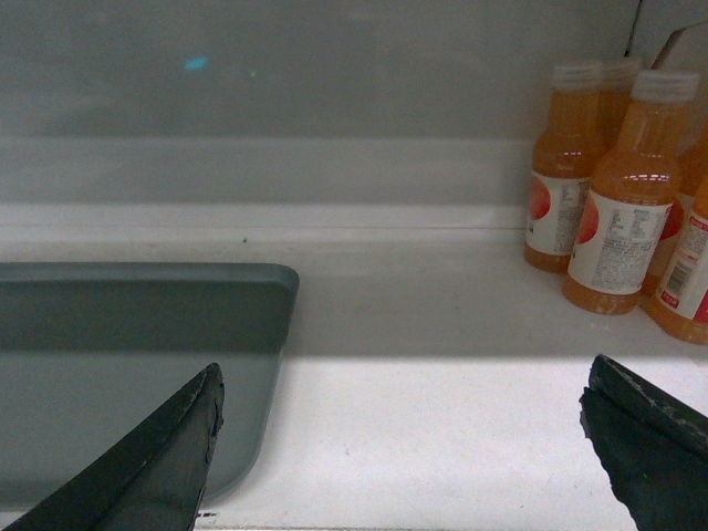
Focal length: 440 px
[INFO] the bottles at (x=618, y=210) z-depth: 0.355 metres.
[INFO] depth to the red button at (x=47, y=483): Not in the image.
